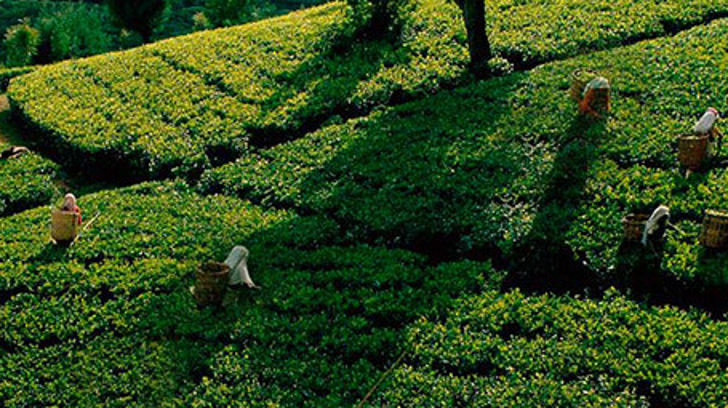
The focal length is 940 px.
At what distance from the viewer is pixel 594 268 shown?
66.8 ft

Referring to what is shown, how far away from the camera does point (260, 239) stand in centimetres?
2378

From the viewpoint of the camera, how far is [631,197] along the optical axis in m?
22.2

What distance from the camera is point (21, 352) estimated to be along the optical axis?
20.4 meters

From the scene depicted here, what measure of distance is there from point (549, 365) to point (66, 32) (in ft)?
201

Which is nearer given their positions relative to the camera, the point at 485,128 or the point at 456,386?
the point at 456,386

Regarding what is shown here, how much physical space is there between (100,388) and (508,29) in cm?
2270

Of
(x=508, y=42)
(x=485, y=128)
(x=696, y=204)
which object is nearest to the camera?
(x=696, y=204)

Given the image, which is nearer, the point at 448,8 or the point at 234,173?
the point at 234,173

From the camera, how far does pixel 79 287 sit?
2252 cm

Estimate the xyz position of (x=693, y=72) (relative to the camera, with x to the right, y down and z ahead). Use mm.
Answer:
(9698, -3891, 28818)

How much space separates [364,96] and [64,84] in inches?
562

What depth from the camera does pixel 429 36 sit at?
37249 mm

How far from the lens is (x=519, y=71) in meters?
33.0

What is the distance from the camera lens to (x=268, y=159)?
96.2ft

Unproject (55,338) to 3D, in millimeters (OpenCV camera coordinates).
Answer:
(-7006, 3048, 20788)

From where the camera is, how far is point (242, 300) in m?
21.0

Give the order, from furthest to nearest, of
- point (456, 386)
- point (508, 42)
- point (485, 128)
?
point (508, 42)
point (485, 128)
point (456, 386)

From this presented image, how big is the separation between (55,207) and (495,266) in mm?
12234

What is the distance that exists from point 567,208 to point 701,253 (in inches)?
140

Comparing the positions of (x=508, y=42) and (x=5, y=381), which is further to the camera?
(x=508, y=42)

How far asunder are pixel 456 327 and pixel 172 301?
6695 millimetres

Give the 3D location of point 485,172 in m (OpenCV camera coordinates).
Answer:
(3.16, -0.84, 25.10)
